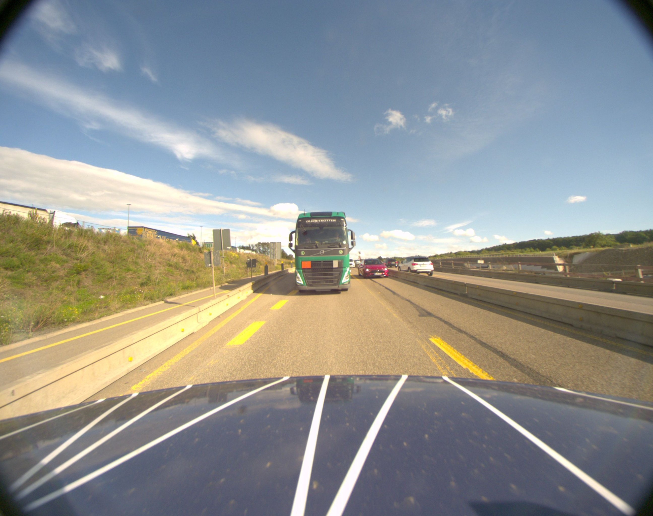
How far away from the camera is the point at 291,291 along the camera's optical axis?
485 inches

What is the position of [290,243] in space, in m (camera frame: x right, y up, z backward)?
(-1.65, 0.75, -10.02)

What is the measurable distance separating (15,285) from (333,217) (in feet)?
39.1

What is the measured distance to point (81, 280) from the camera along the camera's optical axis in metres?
9.79

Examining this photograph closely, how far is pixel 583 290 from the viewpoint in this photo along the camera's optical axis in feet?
36.8

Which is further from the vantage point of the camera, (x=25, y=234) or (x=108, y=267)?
(x=108, y=267)

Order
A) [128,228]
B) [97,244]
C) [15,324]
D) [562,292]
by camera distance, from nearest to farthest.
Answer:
[15,324]
[562,292]
[97,244]
[128,228]

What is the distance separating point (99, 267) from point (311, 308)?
11.9 m

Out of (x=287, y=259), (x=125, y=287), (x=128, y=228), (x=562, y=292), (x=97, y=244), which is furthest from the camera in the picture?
(x=287, y=259)

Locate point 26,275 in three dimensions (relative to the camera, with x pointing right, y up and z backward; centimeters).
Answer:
(-1154, -56, -878)

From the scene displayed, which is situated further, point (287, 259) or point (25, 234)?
point (287, 259)

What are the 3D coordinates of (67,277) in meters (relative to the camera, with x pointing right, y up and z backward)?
(-11.56, -0.76, -10.19)

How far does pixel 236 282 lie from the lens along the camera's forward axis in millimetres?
17412

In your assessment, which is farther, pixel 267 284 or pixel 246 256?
pixel 246 256

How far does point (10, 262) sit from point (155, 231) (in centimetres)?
3577

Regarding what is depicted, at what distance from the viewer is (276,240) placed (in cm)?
3995

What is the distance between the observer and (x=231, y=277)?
1652 cm

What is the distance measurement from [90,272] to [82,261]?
110 centimetres

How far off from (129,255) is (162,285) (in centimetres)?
525

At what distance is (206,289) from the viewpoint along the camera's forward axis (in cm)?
1294

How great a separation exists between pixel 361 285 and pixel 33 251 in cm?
1557

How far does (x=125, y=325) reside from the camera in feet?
20.4

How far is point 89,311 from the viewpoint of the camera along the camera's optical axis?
665cm
